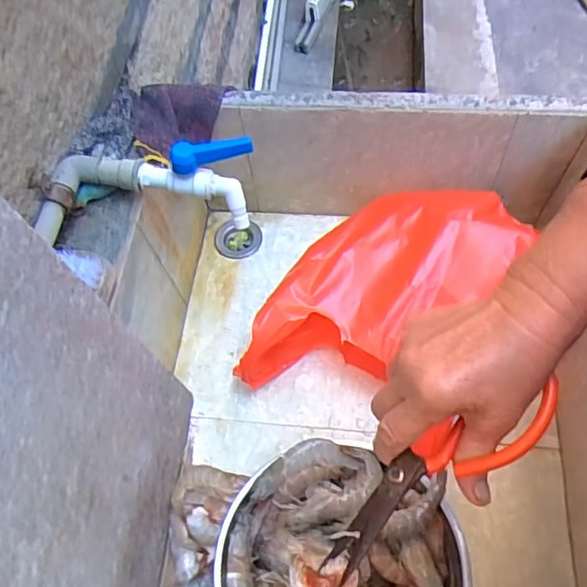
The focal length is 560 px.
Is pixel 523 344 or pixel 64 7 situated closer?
pixel 523 344

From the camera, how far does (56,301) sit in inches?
15.38

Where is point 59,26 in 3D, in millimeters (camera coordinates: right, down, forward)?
(-226, -258, 539)

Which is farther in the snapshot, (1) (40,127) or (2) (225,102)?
(2) (225,102)

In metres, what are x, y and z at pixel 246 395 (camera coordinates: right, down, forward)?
(-0.055, 0.120, 0.659)

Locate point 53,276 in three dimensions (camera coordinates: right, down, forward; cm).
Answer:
(-16.6, -1.2, 38.6)

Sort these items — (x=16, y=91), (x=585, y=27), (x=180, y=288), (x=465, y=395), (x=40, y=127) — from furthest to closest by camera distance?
1. (x=585, y=27)
2. (x=180, y=288)
3. (x=40, y=127)
4. (x=16, y=91)
5. (x=465, y=395)

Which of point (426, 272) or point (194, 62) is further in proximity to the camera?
point (194, 62)

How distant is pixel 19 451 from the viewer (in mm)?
349

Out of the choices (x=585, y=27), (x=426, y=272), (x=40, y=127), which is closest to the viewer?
(x=40, y=127)

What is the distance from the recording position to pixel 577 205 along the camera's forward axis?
1.081 ft

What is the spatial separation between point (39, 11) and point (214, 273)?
1.146 ft

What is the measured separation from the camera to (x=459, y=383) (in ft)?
1.018

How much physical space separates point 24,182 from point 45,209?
0.098 ft

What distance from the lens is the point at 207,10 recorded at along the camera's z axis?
1.120 metres

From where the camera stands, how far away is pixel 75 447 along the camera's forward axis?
414mm

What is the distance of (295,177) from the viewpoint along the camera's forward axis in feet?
2.315

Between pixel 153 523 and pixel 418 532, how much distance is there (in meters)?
0.258

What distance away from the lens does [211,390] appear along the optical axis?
0.665 m

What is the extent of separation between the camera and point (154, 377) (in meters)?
0.550

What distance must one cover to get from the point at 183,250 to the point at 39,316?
33.0 cm

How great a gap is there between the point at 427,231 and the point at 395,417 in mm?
342

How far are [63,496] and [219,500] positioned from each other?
0.224 meters
